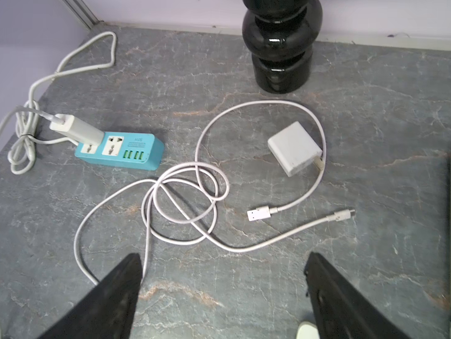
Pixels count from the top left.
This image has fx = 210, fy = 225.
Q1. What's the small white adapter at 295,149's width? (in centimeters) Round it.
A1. 5 centimeters

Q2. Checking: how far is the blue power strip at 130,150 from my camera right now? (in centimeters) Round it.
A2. 33 centimeters

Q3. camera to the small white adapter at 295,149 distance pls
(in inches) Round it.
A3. 10 inches

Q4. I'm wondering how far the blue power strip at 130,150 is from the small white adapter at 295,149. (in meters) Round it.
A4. 0.25 meters

